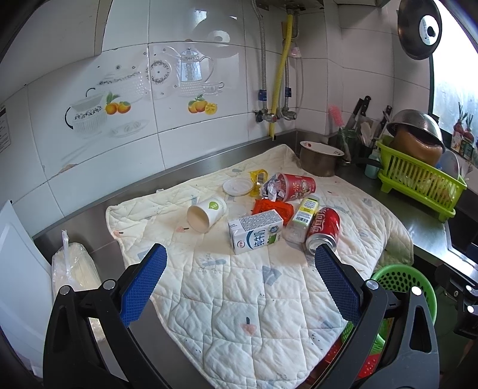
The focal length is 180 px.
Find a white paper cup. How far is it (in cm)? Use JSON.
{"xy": [206, 211], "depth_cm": 40.3}
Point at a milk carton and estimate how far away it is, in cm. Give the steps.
Pixel: (255, 235)
Endpoints: (230, 239), (283, 222)
Size in the image = √((283 − 230)² + (239 − 222)²) = 56 px
Actual size ≈ 11.1 cm
Depth = focal length × actual size / size in the image = 180 × 11.1 / 56 = 35.7 cm
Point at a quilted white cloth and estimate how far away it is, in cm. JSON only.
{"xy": [239, 287], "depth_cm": 30.5}
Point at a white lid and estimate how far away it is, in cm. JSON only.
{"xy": [237, 187], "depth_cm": 58.5}
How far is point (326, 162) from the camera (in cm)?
61.1
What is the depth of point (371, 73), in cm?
58.1
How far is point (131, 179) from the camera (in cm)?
42.2
